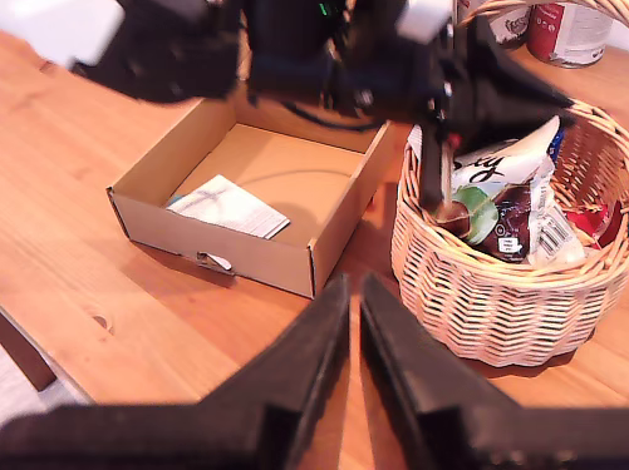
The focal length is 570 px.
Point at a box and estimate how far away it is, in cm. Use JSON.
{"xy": [313, 172], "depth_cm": 60.3}
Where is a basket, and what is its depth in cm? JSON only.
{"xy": [500, 313], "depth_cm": 38.1}
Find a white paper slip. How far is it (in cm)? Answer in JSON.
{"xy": [220, 203], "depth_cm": 56.7}
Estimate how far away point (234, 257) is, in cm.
48.5
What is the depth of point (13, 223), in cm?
56.0
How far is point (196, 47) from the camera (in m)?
0.30
